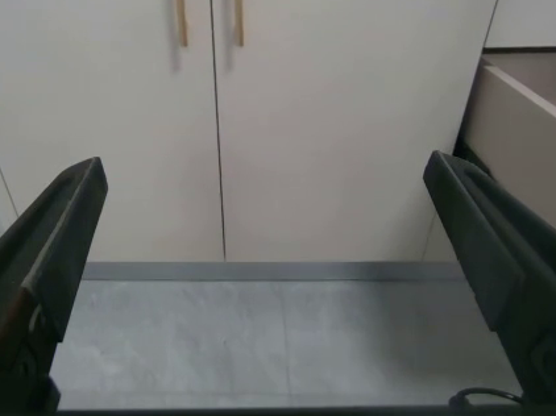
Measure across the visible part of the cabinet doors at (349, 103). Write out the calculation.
Actual size ≈ 40.9 cm
Endpoints: (218, 103), (464, 103)
Apparent size = 464 - 218 = 246 px
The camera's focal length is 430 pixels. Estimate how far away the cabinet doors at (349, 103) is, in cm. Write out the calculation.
Depth = focal length * actual size / apparent size = 430 * 40.9 / 246 = 71.5 cm
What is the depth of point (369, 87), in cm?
69.4
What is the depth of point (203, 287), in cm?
100.1
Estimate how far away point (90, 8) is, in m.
0.625
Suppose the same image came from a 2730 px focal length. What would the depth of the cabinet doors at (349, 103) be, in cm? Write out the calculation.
Depth = focal length * actual size / apparent size = 2730 * 40.9 / 246 = 453.9 cm
